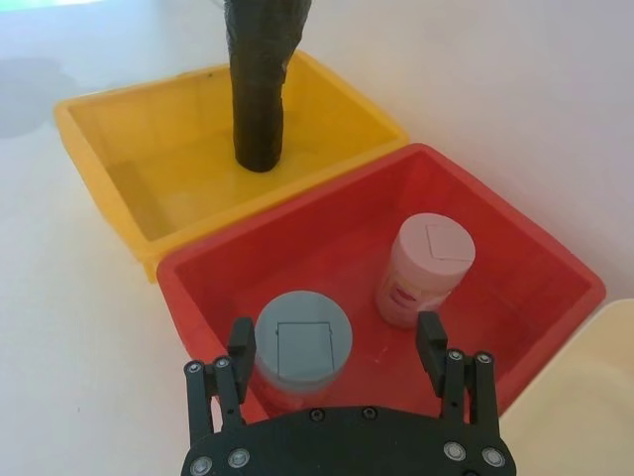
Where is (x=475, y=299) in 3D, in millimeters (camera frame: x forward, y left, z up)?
(313, -130, -49)

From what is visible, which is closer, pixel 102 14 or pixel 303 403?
pixel 303 403

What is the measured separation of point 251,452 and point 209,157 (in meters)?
0.331

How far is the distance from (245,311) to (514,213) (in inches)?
8.38

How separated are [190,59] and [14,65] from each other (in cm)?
20.3

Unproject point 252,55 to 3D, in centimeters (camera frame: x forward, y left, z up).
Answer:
(28.8, 4.6, 13.6)

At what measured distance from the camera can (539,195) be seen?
32.4 centimetres

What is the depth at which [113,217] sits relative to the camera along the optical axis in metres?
0.253

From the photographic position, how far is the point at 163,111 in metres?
0.363

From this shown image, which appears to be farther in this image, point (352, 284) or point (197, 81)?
point (197, 81)

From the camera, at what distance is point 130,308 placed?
285 millimetres

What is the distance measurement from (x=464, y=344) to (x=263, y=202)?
7.13 inches

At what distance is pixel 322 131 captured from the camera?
1.347ft

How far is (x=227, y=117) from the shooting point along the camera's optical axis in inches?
15.98

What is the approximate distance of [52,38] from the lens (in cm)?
50.2

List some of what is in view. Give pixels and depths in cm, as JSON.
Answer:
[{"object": "red bin", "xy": [535, 249], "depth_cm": 27.6}]

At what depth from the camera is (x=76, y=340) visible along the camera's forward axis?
27.0 cm

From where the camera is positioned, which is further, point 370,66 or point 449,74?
point 370,66
